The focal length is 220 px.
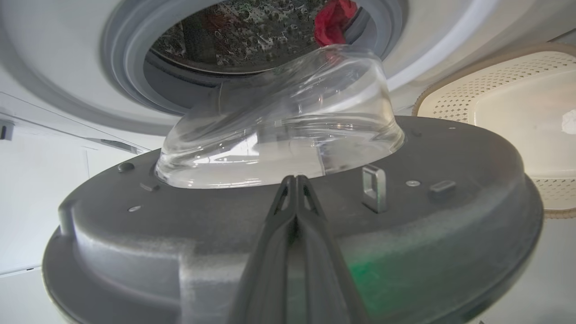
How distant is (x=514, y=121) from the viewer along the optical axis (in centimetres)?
36.3

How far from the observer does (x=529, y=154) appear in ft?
1.199

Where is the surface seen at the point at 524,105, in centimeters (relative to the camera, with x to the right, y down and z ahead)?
(37.3, -11.4, 32.6)

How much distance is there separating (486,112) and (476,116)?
0.047 ft

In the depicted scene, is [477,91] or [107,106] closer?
[107,106]

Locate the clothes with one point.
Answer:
(333,20)

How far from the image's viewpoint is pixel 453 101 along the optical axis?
0.347 m

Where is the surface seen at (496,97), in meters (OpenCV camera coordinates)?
(0.318, -0.122, 0.321)

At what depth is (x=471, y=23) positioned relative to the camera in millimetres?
199

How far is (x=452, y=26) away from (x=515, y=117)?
27.9cm

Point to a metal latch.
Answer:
(375,187)

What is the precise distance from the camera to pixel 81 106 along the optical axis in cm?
23.7

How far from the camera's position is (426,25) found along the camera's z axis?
198mm

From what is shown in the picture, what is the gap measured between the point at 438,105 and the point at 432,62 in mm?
125

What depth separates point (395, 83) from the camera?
0.316m

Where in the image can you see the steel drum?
[234, 35]

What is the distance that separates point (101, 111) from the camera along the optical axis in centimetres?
25.5
